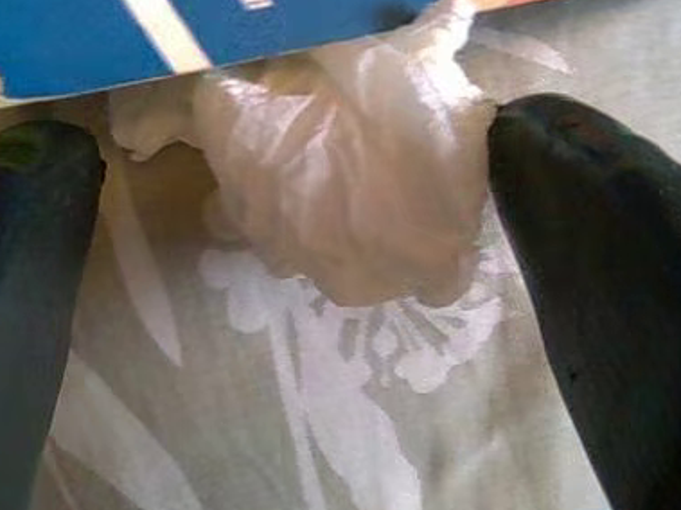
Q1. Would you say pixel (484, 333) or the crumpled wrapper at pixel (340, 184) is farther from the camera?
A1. Pixel (484, 333)

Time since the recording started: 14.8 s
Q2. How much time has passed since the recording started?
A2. 14.8 s

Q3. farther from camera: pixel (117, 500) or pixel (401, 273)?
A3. Pixel (117, 500)

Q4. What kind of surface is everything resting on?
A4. It is resting on a cloth with a pale floral pattern.

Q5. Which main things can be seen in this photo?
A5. Gripper fingers, crumpled whitish material, a blue item, patterned cloth

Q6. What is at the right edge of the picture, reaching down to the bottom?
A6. A dark gripper finger

